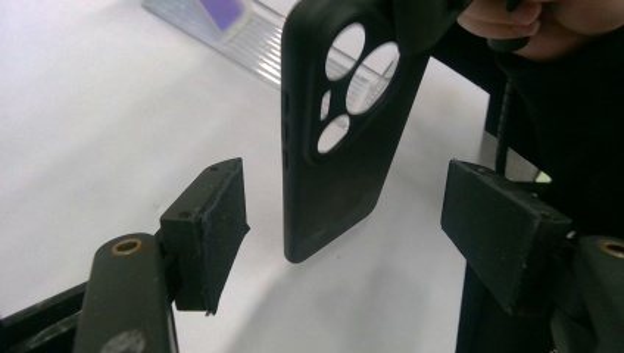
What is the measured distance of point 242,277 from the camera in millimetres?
219

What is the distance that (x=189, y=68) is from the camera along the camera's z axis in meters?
0.299

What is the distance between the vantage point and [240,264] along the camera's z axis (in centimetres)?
22.3

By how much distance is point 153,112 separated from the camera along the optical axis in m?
0.262

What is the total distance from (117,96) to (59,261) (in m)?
0.135

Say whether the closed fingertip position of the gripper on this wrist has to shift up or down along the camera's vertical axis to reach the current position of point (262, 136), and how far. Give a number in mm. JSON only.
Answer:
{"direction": "up", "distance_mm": 39}

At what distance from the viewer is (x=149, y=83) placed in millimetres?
275

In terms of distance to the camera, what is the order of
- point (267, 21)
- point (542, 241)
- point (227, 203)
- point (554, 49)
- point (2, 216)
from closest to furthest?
point (542, 241) → point (227, 203) → point (2, 216) → point (554, 49) → point (267, 21)

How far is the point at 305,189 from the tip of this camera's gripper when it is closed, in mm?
38

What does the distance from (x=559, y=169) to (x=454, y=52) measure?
0.971 feet

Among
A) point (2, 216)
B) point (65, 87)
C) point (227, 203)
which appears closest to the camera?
point (227, 203)

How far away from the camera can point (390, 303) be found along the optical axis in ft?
0.815

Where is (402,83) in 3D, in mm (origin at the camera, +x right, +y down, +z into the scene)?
(43, -44, 150)

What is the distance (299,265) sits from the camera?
238 millimetres

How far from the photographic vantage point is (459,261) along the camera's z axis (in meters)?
0.295

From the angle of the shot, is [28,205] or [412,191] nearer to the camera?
[28,205]

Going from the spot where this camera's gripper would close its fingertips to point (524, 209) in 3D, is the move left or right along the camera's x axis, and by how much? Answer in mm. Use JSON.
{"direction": "right", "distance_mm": 36}

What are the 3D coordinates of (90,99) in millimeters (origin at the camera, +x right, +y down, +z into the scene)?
(-173, -61, 248)

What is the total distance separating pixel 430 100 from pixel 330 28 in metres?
0.347

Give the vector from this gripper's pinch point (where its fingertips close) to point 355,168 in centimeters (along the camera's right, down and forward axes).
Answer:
(1.3, -0.6, 6.1)

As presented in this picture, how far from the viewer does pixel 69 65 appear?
0.842 ft

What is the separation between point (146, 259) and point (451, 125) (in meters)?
0.400

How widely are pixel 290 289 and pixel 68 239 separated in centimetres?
14.5

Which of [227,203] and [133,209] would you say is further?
[133,209]

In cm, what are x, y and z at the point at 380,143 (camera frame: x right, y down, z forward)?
(3.8, -1.8, 17.6)

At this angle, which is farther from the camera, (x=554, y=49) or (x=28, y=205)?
(x=554, y=49)

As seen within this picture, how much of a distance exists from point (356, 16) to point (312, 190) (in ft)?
0.255
